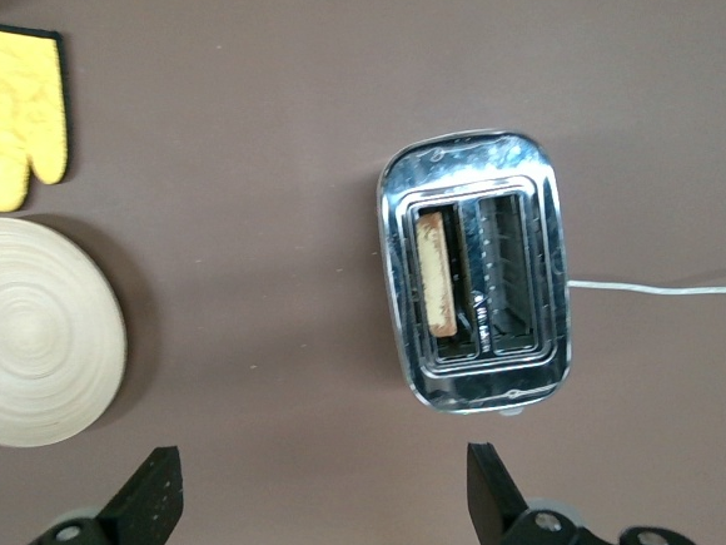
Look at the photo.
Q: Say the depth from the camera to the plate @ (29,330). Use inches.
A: 25.0
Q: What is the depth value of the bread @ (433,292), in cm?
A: 43.1
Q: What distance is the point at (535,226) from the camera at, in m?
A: 0.416
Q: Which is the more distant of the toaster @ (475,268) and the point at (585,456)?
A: point at (585,456)
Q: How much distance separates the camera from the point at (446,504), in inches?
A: 25.4
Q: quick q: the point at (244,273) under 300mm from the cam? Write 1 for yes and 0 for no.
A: 0
